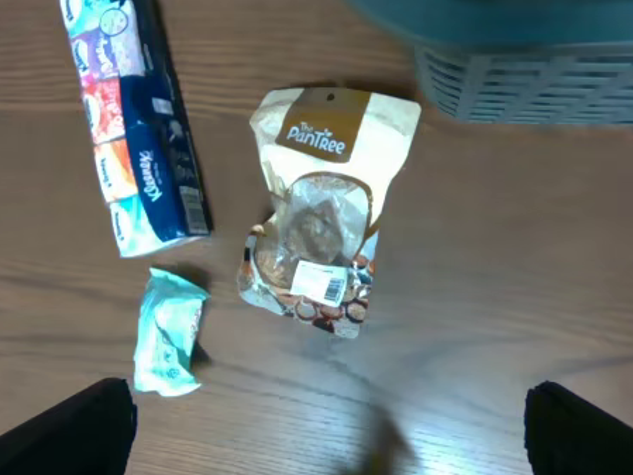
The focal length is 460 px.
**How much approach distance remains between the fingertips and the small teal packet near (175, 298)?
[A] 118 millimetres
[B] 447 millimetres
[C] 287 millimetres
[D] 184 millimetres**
C

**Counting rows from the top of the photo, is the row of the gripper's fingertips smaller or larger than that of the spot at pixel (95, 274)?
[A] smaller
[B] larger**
B

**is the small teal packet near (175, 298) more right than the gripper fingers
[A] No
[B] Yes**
A

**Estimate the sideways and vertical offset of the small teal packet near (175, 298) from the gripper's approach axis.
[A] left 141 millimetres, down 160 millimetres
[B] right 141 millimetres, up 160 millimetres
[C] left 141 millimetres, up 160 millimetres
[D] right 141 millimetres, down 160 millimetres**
A

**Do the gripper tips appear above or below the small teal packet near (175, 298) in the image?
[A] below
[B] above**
A

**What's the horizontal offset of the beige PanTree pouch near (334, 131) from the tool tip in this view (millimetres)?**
right 6 millimetres

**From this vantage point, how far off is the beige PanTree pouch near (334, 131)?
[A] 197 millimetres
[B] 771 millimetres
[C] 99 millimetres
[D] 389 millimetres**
D

